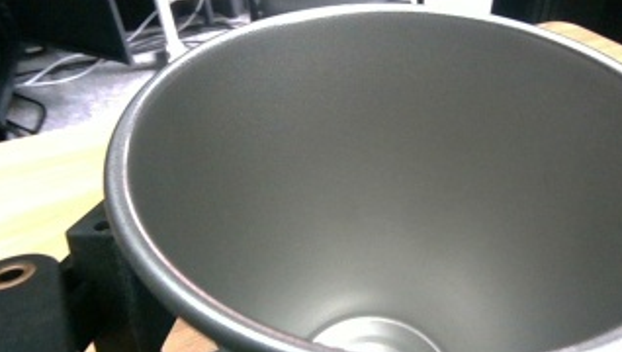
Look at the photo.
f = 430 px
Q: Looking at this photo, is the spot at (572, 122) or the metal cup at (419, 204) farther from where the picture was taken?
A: the metal cup at (419, 204)
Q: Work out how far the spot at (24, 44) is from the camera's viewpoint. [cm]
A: 179.7 centimeters
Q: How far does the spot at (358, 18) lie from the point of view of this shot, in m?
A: 0.109 meters
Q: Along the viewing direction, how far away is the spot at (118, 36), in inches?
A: 57.3 inches
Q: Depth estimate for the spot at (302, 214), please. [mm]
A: 127 millimeters
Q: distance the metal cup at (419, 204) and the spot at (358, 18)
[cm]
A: 5.9 centimeters
